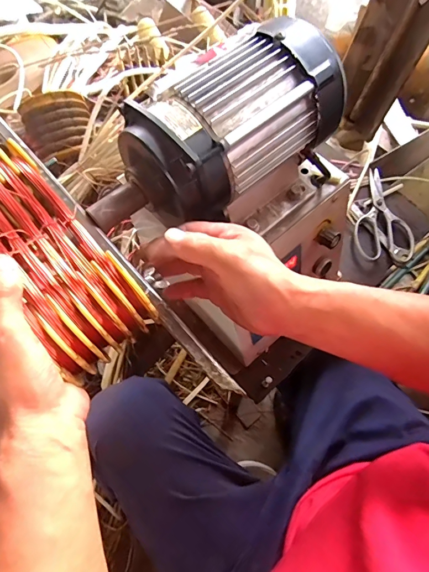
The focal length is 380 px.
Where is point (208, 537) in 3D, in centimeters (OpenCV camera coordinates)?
(-0.7, 28.3, 42.3)

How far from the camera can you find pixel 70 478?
25.3 centimetres

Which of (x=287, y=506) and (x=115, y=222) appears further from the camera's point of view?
(x=287, y=506)

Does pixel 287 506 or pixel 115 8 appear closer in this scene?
pixel 287 506

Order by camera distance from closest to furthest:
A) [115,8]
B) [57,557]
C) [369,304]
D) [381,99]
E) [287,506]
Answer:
[57,557], [369,304], [287,506], [381,99], [115,8]

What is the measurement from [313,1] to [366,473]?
1439mm

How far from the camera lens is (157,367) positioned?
111.2 cm

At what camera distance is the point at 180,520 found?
1.380 ft

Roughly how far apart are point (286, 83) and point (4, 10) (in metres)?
0.961

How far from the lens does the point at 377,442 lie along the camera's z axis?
1.755 feet

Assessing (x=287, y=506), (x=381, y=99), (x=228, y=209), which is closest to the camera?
(x=228, y=209)

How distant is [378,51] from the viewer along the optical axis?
0.907 m

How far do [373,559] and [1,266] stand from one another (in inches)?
13.87

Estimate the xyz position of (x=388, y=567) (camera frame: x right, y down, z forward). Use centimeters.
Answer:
(12.8, 20.7, 27.7)

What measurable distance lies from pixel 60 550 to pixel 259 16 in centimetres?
152.4

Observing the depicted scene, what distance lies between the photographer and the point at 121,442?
0.436m

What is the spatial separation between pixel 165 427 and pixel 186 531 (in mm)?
112

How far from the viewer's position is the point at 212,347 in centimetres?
57.9

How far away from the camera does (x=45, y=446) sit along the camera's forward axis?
24.7 cm

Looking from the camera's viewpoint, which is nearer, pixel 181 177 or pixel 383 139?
pixel 181 177

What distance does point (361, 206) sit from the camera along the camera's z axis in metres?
0.691

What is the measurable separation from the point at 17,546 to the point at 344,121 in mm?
1124

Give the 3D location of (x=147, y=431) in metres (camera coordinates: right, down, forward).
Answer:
(-0.079, 0.173, 0.447)
